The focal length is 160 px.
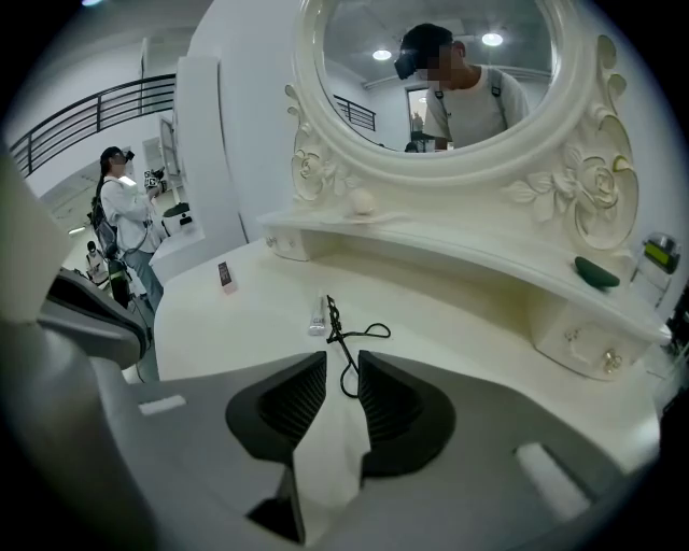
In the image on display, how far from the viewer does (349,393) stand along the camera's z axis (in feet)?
0.376

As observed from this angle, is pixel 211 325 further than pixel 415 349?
Yes

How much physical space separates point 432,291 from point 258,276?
0.997 ft

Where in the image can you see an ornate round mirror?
(441, 75)

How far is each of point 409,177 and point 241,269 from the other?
0.372 m

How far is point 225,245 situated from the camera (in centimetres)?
89.2

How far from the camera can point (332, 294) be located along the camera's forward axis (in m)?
0.233

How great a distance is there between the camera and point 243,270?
1.077 feet

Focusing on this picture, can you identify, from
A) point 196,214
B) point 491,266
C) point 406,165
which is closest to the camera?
point 491,266

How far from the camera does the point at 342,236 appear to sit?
14.08 inches

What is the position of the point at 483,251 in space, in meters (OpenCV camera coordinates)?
(0.130, -0.019, 0.118)

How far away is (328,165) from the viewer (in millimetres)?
311

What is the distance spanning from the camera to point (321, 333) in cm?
17.3

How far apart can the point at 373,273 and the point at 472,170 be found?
0.211 m

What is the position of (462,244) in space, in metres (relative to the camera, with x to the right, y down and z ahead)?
(0.116, -0.026, 0.132)

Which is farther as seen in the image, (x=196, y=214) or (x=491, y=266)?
(x=196, y=214)

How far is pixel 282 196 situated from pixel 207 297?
1.373 feet

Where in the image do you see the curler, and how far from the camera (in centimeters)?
(336, 323), 18.0 centimeters

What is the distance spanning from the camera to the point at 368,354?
3.84 inches
